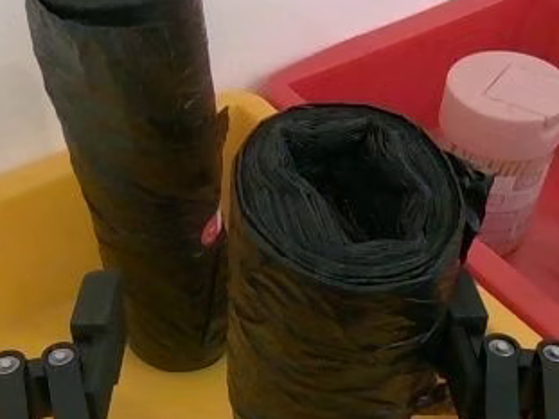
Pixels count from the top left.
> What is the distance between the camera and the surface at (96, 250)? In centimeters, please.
29.5 centimeters from the camera.
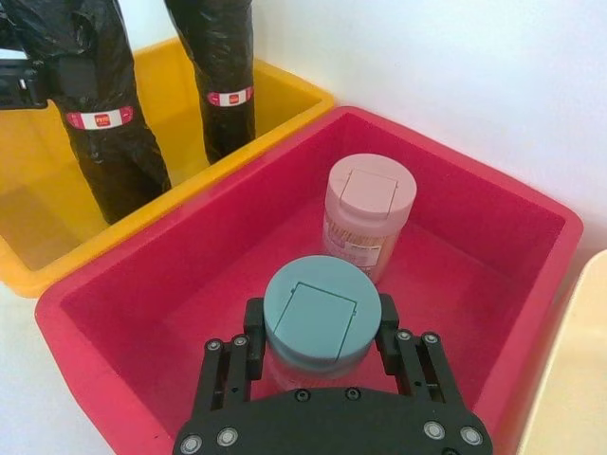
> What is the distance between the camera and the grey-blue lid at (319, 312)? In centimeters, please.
15.1 centimeters from the camera.
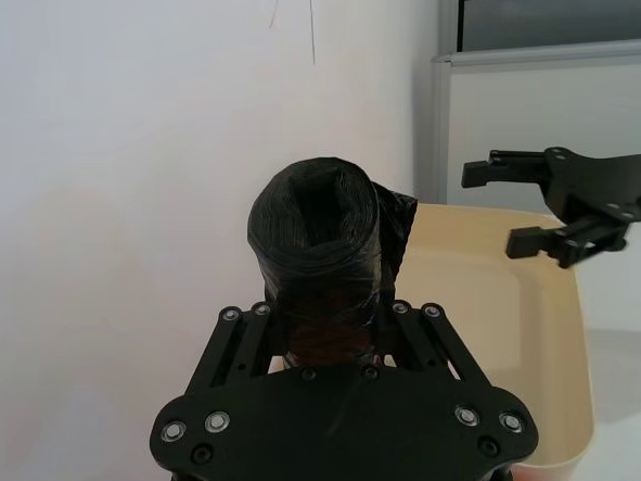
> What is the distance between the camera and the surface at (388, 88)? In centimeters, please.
63.0 centimeters from the camera.
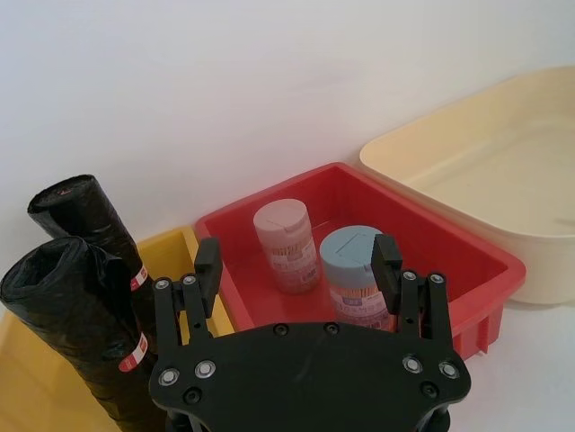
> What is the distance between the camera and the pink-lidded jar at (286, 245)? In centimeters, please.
31.1 centimeters from the camera.
